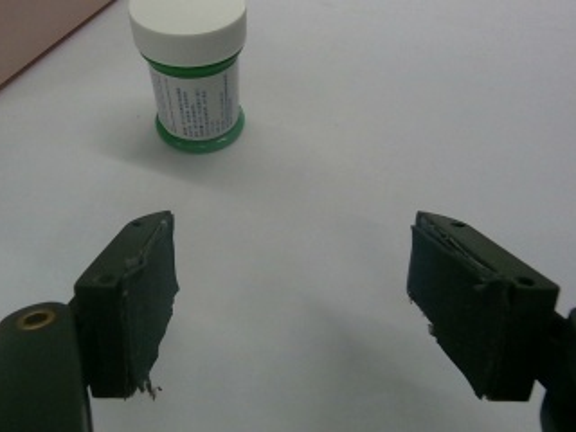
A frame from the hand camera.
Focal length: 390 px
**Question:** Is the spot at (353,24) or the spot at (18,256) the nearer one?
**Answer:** The spot at (18,256) is the nearer one.

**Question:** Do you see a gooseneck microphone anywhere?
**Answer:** no

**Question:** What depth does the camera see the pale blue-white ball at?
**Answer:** The camera can't see the pale blue-white ball from here.

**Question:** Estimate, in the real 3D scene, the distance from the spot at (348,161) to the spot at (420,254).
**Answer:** About 88 millimeters.

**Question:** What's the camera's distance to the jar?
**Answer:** Approximately 136 millimeters.

